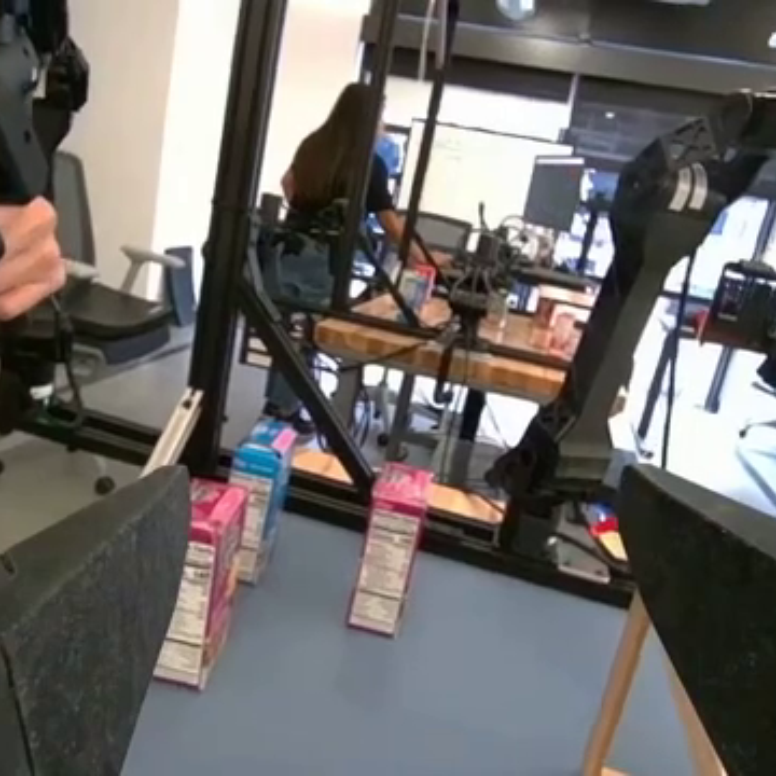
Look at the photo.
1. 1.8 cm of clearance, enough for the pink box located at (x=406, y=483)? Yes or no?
no
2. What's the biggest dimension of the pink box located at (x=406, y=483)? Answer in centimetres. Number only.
13.5
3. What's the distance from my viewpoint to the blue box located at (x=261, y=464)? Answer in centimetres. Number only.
57.1
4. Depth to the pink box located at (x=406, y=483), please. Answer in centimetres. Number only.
56.6
